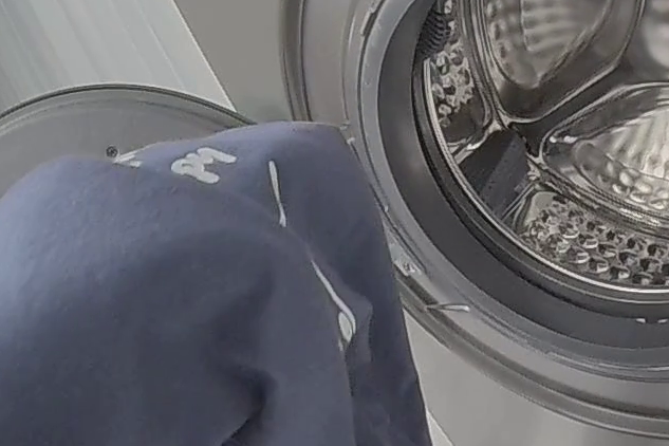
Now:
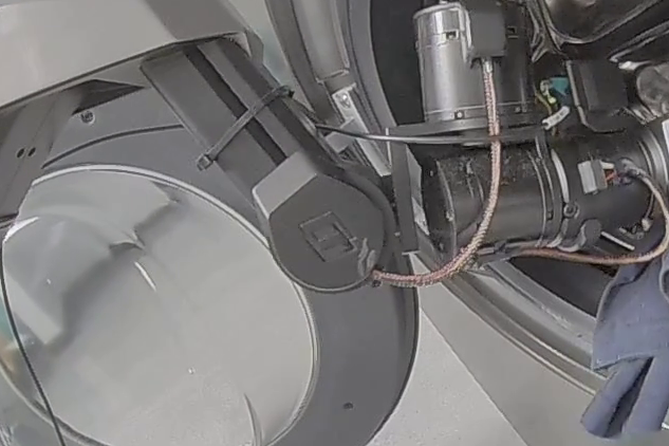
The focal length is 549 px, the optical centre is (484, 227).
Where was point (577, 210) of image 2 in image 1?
moved
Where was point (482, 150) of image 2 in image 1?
moved
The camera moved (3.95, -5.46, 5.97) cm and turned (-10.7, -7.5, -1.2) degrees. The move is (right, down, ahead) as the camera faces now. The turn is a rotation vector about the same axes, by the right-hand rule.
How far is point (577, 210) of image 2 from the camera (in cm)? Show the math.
Same point in image 1: it moved, so can't triangulate
Depth ~ 24.8 cm
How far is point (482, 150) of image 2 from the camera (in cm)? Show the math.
Same point in image 1: it moved, so can't triangulate
Depth ~ 24.2 cm
